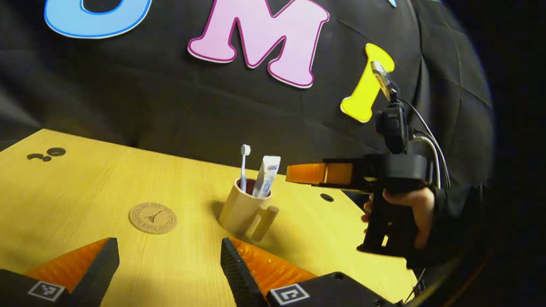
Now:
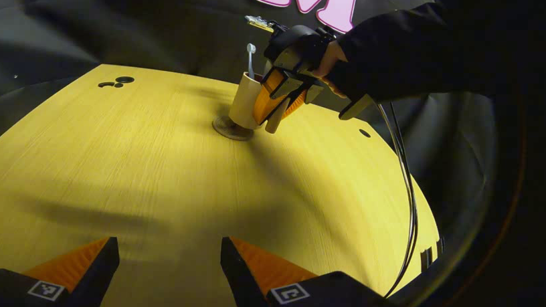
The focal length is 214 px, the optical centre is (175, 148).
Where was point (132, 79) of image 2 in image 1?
[63, 152]
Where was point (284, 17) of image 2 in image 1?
[228, 76]
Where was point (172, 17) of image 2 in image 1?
[105, 80]
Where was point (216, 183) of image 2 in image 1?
hidden
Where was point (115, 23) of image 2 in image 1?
[52, 85]
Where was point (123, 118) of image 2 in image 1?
[34, 199]
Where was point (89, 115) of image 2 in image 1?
[5, 190]
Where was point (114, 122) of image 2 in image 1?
[25, 202]
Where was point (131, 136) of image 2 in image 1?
[34, 222]
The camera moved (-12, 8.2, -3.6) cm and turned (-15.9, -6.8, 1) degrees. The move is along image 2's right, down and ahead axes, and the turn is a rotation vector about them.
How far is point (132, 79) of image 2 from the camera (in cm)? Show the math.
In image 1: (63, 152)
Lens distortion: too large to triangulate
Estimated depth ≈ 57.8 cm
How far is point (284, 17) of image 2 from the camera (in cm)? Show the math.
In image 1: (228, 76)
Lens distortion: too large to triangulate
Estimated depth ≈ 43.2 cm
